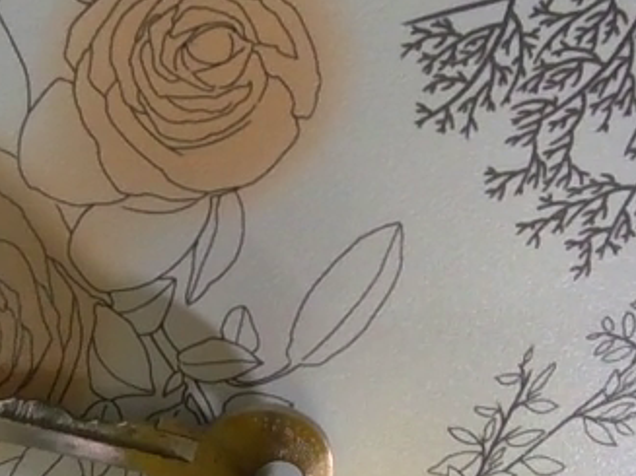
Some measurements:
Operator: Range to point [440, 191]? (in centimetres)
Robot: 8.7 centimetres
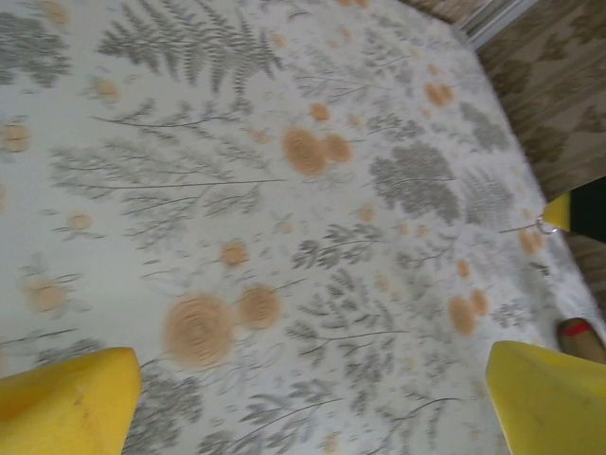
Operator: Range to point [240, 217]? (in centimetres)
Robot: 25.7 centimetres
